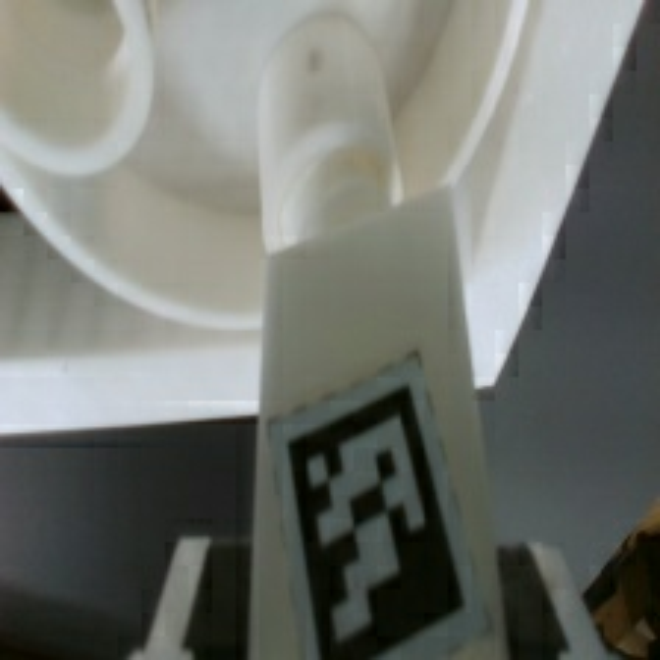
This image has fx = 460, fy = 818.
Find the depth of the spot at [36, 95].
Answer: approx. 9 cm
Say the depth of the spot at [110, 413].
Answer: approx. 13 cm
please estimate depth for the spot at [243, 511]
Answer: approx. 24 cm
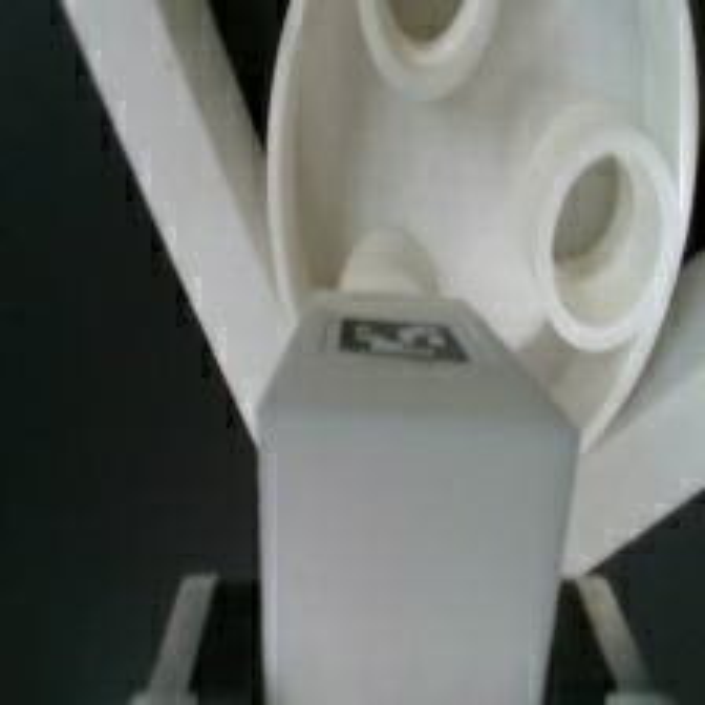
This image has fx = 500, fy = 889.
Find the depth of the spot at [218, 517].
Answer: approx. 19 cm
Say the depth of the spot at [354, 111].
Answer: approx. 14 cm
please estimate depth for the spot at [152, 108]
Answer: approx. 12 cm
